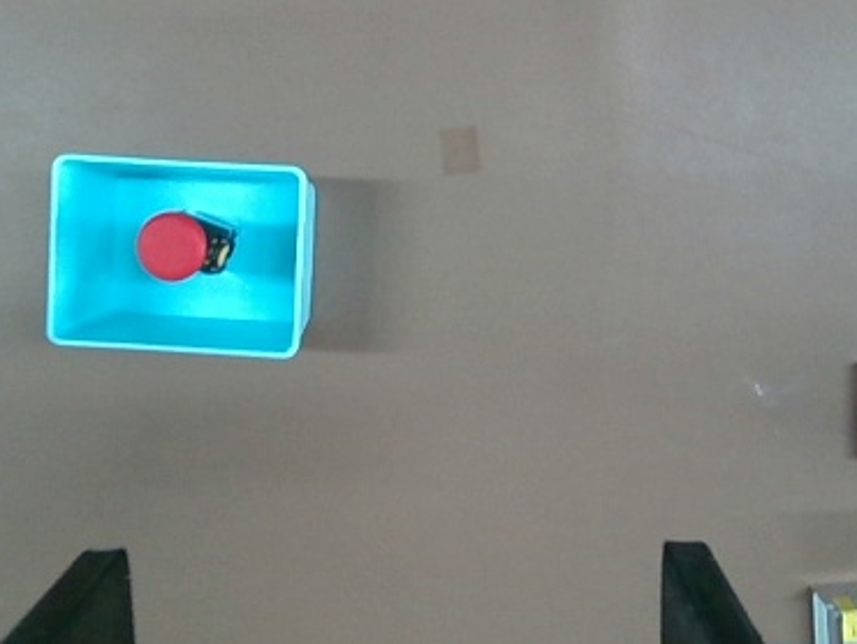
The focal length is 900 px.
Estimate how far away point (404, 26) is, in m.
0.56
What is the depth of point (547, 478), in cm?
57.6
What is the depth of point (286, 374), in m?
0.58
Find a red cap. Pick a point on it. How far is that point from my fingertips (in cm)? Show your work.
Where the fingertips would meet: at (402, 567), depth ~ 16.4 cm
Red cap: at (170, 239), depth ~ 49.5 cm
Ahead = object depth - fingertip depth = 49.5 - 16.4 = 33.1 cm
Right of the fingertips ~ -14.9 cm
Down from the fingertips ~ -5.6 cm
Straight-line distance = sqrt(ahead**2 + right**2 + down**2) = sqrt(33.1**2 + (-14.9)**2 + (-5.6)**2) = 36.7 cm
